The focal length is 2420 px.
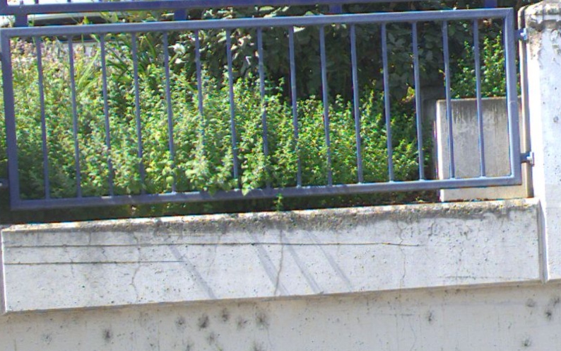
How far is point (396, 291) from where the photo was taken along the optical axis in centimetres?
1009

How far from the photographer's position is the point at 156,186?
10157 mm

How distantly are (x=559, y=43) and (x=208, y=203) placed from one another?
5.28 feet

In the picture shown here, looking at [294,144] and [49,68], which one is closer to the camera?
[294,144]

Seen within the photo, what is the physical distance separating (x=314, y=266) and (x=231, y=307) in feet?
1.27

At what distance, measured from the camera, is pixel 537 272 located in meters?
10.1

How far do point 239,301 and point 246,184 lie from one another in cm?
50

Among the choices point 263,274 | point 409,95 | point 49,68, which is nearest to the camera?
point 263,274

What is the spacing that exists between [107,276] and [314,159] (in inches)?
39.4

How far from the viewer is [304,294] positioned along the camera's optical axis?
33.0ft

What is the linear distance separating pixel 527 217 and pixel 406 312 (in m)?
0.65

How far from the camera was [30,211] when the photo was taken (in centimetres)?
1031

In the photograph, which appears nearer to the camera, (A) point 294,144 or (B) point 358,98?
(A) point 294,144

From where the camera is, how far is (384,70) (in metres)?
11.2

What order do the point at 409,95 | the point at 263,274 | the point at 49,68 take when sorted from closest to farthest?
the point at 263,274, the point at 409,95, the point at 49,68

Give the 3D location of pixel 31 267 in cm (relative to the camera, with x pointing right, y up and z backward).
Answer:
(-102, -37, -1000)

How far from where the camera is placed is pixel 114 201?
1018 cm

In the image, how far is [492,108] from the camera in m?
10.4

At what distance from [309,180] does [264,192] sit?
0.20m

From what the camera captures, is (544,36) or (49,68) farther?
(49,68)

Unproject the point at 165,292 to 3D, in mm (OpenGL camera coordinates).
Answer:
(-474, -479, -10039)

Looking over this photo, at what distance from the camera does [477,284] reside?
399 inches

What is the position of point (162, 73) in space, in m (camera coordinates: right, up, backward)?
(-0.55, 0.47, -11.33)
